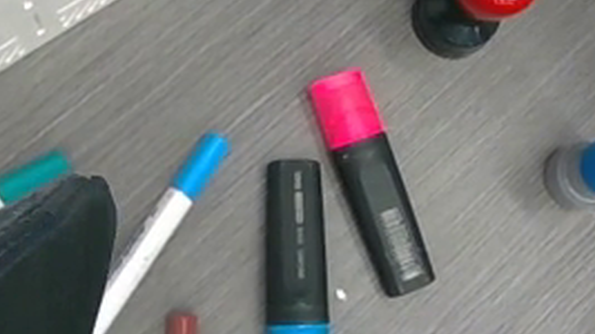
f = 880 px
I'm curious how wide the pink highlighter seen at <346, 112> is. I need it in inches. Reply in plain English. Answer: The width of the pink highlighter seen at <346, 112> is 1.0 in.
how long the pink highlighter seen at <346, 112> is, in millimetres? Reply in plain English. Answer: The physical length of the pink highlighter seen at <346, 112> comes to roughly 103 mm.
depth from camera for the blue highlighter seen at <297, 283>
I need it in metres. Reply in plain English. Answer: The blue highlighter seen at <297, 283> has a depth from the camera of 0.381 m.
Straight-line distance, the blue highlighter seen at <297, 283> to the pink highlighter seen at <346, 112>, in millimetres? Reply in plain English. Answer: The pink highlighter seen at <346, 112> lies at a distance from the blue highlighter seen at <297, 283> of about 80 mm.
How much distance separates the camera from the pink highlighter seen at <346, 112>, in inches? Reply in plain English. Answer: The pink highlighter seen at <346, 112> appears at a camera distance of 15.8 in.
